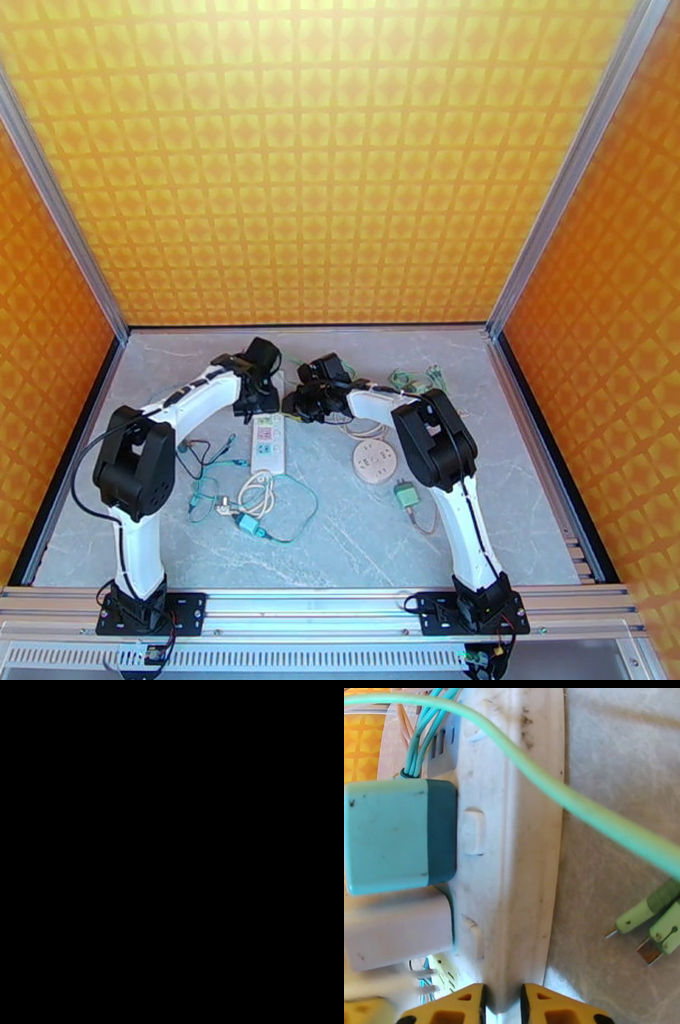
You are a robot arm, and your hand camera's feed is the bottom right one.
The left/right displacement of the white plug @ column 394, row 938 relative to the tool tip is 2 inches left.
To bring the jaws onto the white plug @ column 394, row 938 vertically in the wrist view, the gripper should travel 1 inch up.
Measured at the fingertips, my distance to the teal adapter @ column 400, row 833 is 3 inches.
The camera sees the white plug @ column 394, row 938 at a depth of 3 inches.
